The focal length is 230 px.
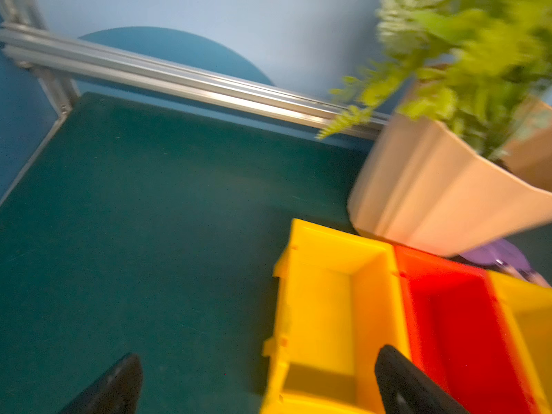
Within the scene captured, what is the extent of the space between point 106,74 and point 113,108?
7.9 centimetres

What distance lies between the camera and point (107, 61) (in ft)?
1.038

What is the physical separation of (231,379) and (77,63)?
432 mm

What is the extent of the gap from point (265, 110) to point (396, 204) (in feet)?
0.726

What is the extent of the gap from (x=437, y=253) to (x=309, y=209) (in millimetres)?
171

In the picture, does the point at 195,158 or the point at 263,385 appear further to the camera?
the point at 195,158

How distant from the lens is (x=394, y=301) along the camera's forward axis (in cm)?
24.2

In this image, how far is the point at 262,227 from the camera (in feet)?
1.107

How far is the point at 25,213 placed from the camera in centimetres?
26.1

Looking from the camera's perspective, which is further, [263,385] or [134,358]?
[263,385]

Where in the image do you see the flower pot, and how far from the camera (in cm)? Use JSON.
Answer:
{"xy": [430, 200], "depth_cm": 25.4}

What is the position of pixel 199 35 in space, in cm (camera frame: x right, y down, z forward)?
(-11.2, -22.8, 34.0)

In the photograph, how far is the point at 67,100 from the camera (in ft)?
1.218

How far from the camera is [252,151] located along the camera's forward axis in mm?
416

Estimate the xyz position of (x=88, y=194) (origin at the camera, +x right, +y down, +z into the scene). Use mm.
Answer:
(-256, -16, 295)

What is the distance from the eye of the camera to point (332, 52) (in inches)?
14.12

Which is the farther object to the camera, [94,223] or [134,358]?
[94,223]

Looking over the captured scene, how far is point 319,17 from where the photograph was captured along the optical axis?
328 millimetres
